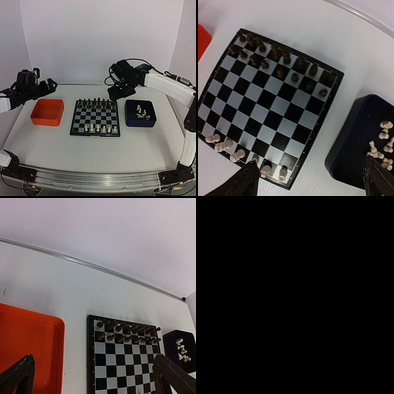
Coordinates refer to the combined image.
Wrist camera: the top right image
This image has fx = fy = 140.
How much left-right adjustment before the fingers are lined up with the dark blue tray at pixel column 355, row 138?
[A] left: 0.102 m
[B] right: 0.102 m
[B] right: 0.102 m

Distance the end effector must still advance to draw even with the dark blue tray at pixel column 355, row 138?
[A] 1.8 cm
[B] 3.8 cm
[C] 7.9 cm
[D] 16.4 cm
[D] 16.4 cm

